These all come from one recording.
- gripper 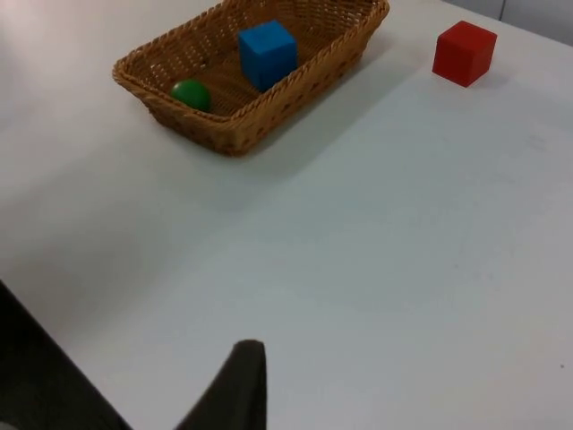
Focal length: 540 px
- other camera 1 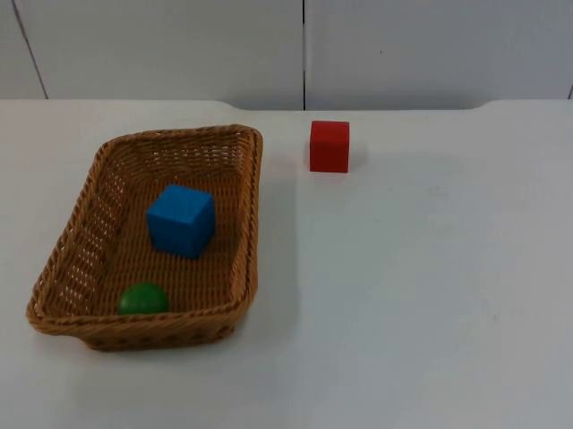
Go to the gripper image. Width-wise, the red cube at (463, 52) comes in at 71 mm.
